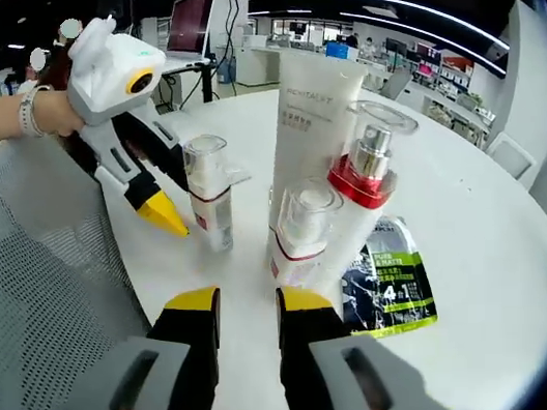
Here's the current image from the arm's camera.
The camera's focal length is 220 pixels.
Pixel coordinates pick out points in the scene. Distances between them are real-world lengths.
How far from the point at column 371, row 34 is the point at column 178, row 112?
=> around 5.82 m
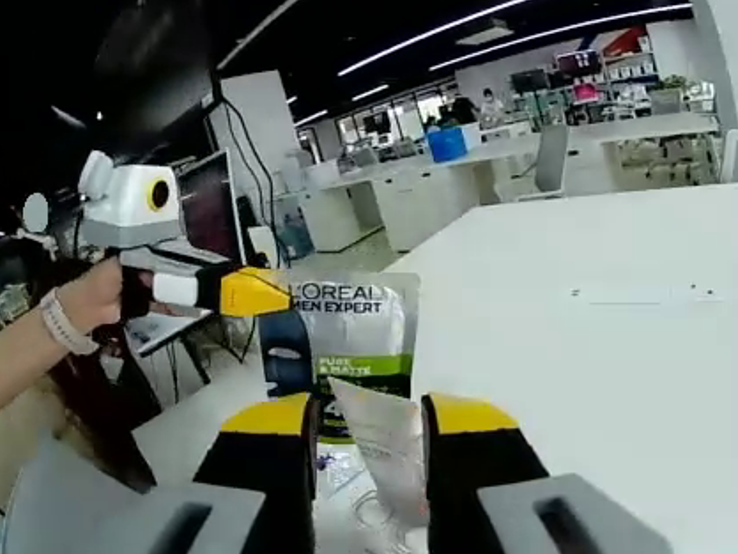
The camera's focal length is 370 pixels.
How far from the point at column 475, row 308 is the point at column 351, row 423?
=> around 0.44 m
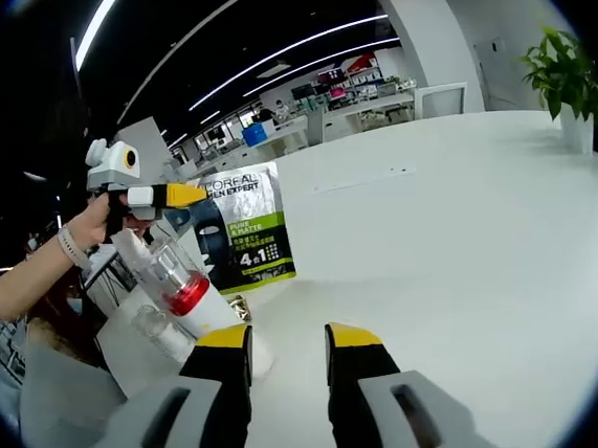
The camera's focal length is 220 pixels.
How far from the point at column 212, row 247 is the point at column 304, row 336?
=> around 0.14 m
